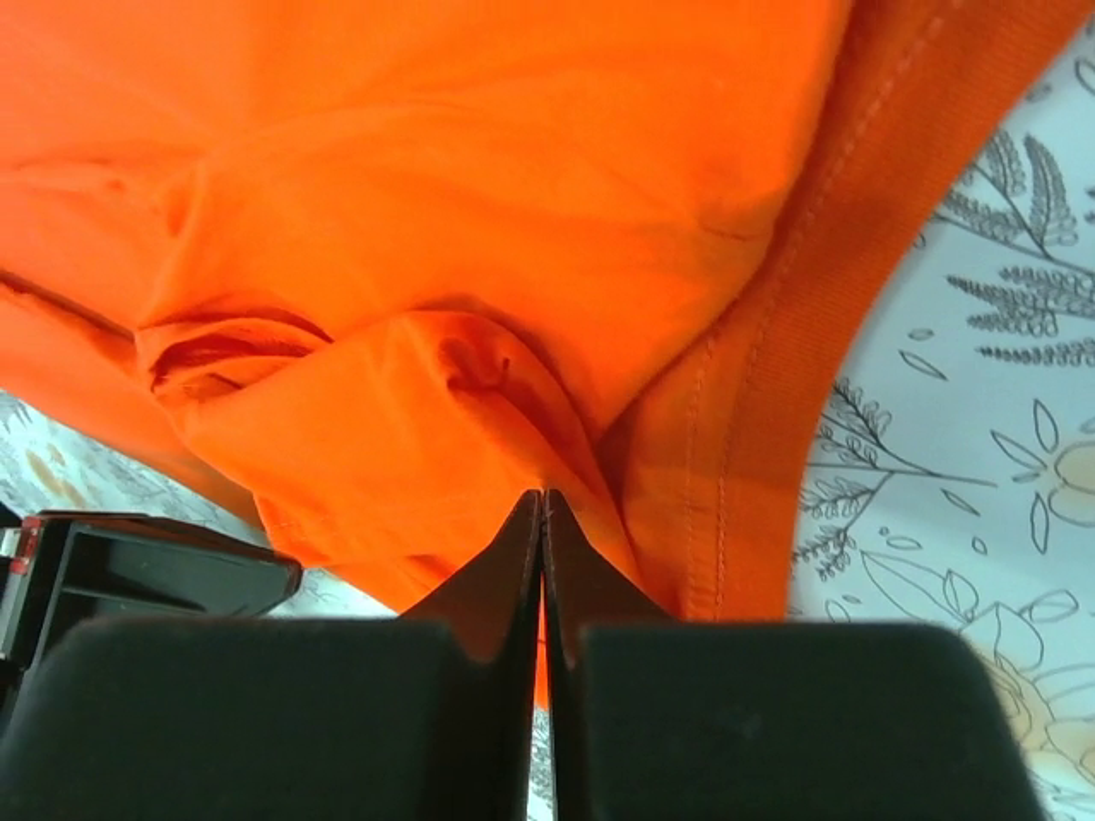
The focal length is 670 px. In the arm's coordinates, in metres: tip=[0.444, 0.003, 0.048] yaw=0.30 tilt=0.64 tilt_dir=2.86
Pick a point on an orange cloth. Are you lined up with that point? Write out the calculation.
Orange cloth: at (394, 265)
Where the gripper would land if lowered straight down: (586, 460)
Offset right in the image: about -0.061 m
Offset up in the image: about 0.038 m
Image right, in the arm's axes = (cos(yaw), sin(yaw)) = (cos(0.30), sin(0.30)) = (0.955, 0.296)
Image up, in the arm's axes = (-sin(yaw), cos(yaw)) = (-0.296, 0.955)
Move = offset right * image right + offset up * image up = -0.061 * (0.955, 0.296) + 0.038 * (-0.296, 0.955) = (-0.070, 0.018) m
Target = tip + move = (0.444, 0.003) + (-0.070, 0.018) = (0.374, 0.021) m
Distance to move = sqrt((-0.070)^2 + 0.018^2) = 0.072 m
Lined up (within 0.02 m)? 0.072 >= 0.02, so no
